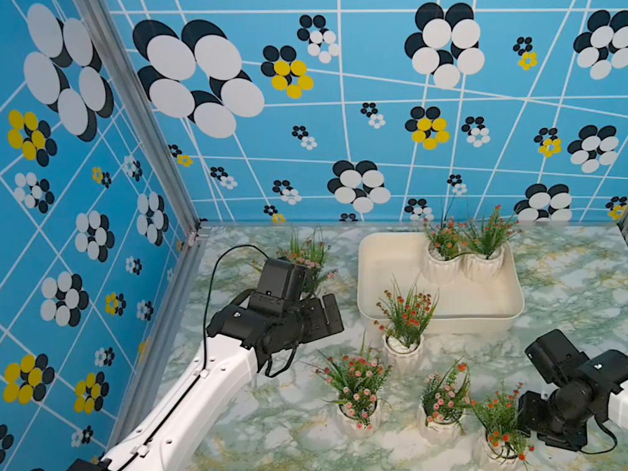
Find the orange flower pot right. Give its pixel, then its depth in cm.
(499, 227), 103.1 cm
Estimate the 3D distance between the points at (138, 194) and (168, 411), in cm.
71.4
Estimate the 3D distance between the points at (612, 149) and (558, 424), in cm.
71.1
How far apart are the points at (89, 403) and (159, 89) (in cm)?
64.6
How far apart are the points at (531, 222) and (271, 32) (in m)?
0.81
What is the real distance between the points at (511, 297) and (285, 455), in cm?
60.7
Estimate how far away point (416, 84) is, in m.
0.97
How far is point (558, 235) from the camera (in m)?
1.21
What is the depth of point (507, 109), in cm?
101.4
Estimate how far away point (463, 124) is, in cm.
104.9
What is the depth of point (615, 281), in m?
1.11
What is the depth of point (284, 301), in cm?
61.9
